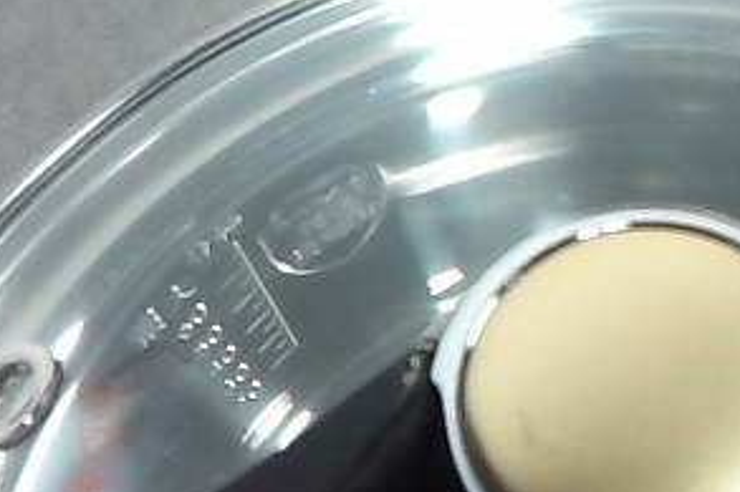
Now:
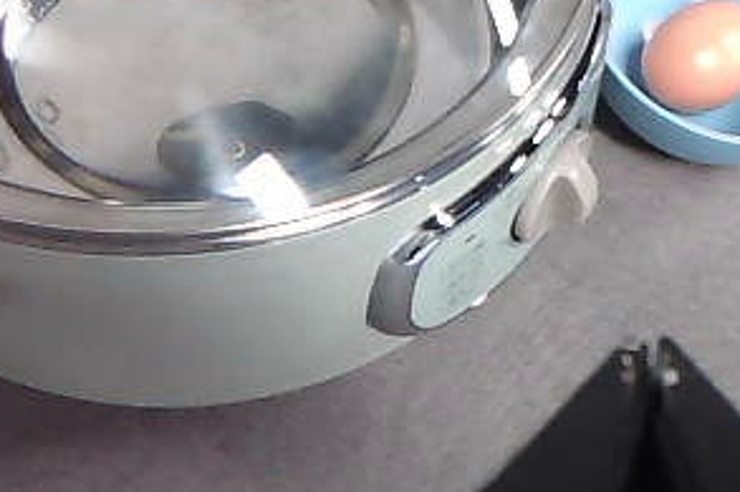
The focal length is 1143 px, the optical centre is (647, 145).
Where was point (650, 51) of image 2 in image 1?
out of view
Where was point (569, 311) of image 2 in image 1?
out of view
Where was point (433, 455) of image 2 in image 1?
out of view
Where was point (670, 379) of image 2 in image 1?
on the gripper
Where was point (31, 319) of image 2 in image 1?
out of view
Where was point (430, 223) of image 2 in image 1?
out of view
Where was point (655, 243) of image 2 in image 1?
out of view
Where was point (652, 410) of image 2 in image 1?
on the gripper
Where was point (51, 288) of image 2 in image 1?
out of view
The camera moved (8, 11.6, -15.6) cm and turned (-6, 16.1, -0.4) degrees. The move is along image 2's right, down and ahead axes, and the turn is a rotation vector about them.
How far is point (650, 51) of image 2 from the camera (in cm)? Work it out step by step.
Same point in image 1: out of view, so can't triangulate
Depth by eye ~ 45.2 cm
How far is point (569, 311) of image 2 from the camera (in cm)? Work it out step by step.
Same point in image 1: out of view, so can't triangulate
Depth by eye ~ 42.5 cm
